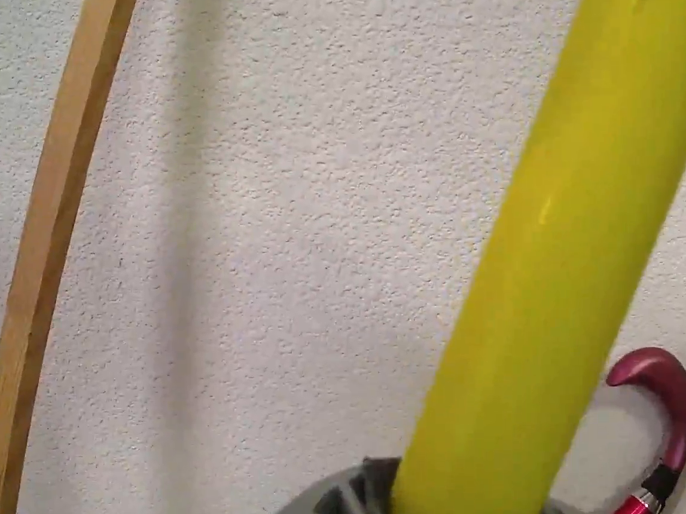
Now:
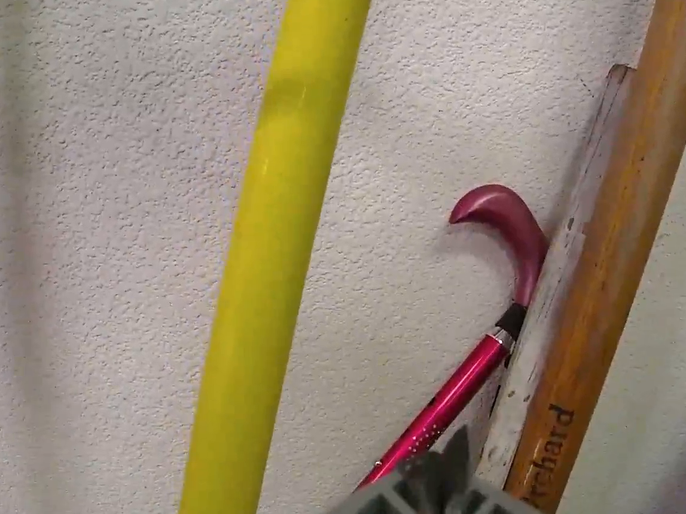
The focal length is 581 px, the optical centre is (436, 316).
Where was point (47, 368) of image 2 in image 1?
[192, 471]
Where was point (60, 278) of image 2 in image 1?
[216, 393]
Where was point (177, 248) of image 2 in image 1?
[333, 378]
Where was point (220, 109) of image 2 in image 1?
[389, 254]
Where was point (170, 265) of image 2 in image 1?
[324, 392]
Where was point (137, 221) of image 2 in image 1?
[298, 350]
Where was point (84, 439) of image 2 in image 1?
out of view
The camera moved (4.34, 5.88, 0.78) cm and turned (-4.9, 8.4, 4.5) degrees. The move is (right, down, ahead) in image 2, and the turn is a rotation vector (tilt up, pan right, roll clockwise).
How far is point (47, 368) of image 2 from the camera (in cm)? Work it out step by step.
Match in image 1: (192, 471)
Lens distortion: too large to triangulate
Depth ≈ 38.5 cm
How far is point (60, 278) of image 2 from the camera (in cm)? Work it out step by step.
Match in image 1: (216, 393)
Lens distortion: too large to triangulate
Depth ≈ 36.3 cm
